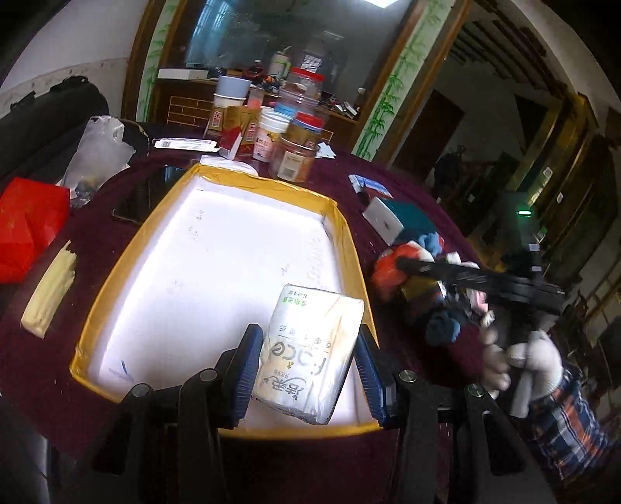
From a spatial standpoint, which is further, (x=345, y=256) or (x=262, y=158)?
(x=262, y=158)

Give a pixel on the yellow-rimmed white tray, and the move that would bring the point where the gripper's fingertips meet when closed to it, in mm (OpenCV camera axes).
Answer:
(217, 252), offset (-99, -52, 124)

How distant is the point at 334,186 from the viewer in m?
0.511

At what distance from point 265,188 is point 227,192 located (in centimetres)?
5.9

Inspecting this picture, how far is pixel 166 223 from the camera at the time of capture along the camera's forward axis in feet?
0.810

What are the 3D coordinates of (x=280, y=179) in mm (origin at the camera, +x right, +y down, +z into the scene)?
(-50, -171, 436)

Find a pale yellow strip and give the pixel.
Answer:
[51, 291]

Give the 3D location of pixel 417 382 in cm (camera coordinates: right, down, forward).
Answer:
(3.9, 4.1, 7.1)

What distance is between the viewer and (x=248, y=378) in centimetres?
8.2

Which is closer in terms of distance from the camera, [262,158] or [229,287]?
[229,287]

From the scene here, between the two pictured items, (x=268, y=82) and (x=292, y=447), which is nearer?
(x=292, y=447)

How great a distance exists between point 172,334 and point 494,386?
304 millimetres

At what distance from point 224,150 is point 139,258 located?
0.323 metres

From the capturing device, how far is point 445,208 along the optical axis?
3.017 metres

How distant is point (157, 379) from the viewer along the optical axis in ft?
0.467

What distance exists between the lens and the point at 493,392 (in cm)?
15.6

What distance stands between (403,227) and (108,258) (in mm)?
428

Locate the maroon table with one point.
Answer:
[388, 186]

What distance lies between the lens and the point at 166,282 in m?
0.203

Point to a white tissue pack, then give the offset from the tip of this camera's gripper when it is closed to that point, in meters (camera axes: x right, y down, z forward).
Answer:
[311,353], offset (0.002, 0.003, -0.030)

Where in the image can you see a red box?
[27, 225]

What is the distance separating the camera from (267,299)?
0.236 m
